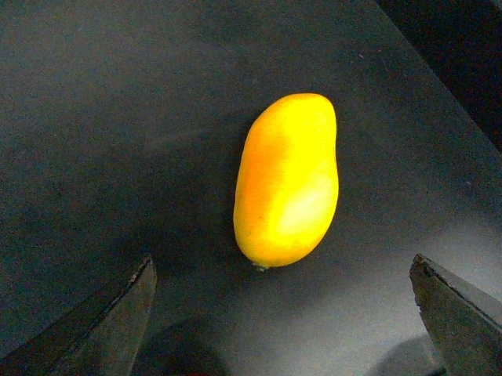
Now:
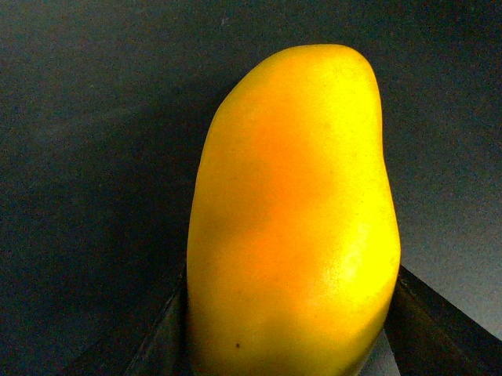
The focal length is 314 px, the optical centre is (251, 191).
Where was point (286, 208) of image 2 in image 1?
[284, 165]
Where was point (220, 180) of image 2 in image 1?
[256, 156]
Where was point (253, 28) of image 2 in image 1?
[269, 85]
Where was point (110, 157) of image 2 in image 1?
[189, 155]
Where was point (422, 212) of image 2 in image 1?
[363, 187]
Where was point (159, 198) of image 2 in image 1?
[216, 177]
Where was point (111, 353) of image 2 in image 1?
on the gripper
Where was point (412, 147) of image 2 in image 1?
[359, 152]
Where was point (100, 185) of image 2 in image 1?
[183, 170]
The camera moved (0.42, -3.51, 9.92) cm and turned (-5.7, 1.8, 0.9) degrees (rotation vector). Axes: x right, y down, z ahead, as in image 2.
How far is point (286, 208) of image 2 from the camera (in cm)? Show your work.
In image 1: (284, 165)
Lens distortion: small
Without the rotation = (284, 165) rotated by (5.7, -1.8, -0.9) degrees = (274, 133)
Parallax in y = 133 - 208 = -75 px
Pixels from centre = 133 - 191 = -58 px
Depth = (focal length × move down - pixels from centre × move ahead) / parallax = (314 × (-3.51) - (-58) × 9.92) / (-75) = (-1102.14 - (-575.36)) / (-75) = -526.78 / (-75) = 7.0 cm
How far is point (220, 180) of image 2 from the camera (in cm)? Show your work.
In image 1: (256, 156)
Lens distortion: small
Without the rotation = (256, 156) rotated by (5.7, -1.8, -0.9) degrees = (245, 124)
Parallax in y = 124 - 180 = -56 px
Pixels from centre = 124 - 191 = -67 px
Depth = (focal length × move down - pixels from centre × move ahead) / parallax = (314 × (-3.51) - (-67) × 9.92) / (-56) = (-1102.14 - (-664.64)) / (-56) = -437.5 / (-56) = 7.8 cm
